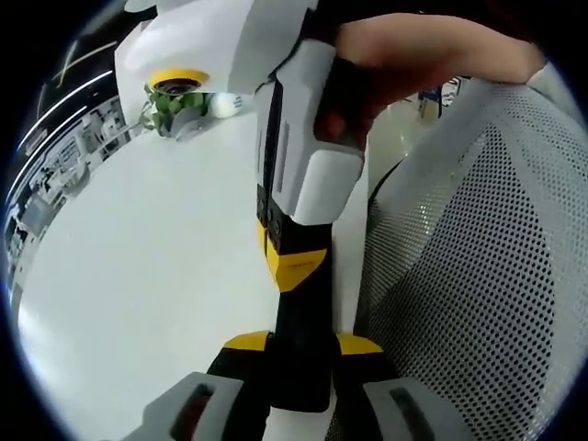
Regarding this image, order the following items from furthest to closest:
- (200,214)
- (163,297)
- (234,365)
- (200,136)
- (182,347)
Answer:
(200,136) → (200,214) → (163,297) → (182,347) → (234,365)

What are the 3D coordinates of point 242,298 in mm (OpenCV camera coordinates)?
(-47, 51, 138)

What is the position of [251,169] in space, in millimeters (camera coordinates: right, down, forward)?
(-69, -83, 242)

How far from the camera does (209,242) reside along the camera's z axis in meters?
0.17

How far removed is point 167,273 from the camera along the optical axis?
0.15 metres

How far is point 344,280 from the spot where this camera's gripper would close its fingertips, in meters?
0.04

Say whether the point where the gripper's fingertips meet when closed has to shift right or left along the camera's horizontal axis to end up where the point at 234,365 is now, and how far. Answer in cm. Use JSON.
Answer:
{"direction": "left", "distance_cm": 2.7}

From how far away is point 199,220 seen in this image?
0.19 metres

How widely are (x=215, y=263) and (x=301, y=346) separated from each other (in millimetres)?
106

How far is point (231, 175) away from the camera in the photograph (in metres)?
0.24

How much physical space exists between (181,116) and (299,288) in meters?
0.54

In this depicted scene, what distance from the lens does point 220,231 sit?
0.18 metres

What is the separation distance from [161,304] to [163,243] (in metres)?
0.07

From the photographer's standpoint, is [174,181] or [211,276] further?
[174,181]

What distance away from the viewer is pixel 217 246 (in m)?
0.17

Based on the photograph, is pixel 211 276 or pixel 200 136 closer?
pixel 211 276

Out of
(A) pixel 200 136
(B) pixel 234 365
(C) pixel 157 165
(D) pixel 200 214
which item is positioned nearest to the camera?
(B) pixel 234 365

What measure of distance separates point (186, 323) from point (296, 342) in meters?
0.10

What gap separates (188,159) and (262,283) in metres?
0.27

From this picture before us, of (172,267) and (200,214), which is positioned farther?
(200,214)

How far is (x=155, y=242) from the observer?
0.17m

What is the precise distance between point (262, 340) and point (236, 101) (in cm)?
57.7

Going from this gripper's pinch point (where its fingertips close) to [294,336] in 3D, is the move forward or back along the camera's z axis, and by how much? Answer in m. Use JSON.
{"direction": "back", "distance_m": 0.029}

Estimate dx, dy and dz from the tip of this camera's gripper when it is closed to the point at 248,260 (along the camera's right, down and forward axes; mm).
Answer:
(-44, -26, 35)

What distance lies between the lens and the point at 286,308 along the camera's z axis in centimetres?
10.7

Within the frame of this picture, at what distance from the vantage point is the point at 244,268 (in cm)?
15.4

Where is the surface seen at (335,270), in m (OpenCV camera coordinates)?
(0.026, 0.031, 0.154)
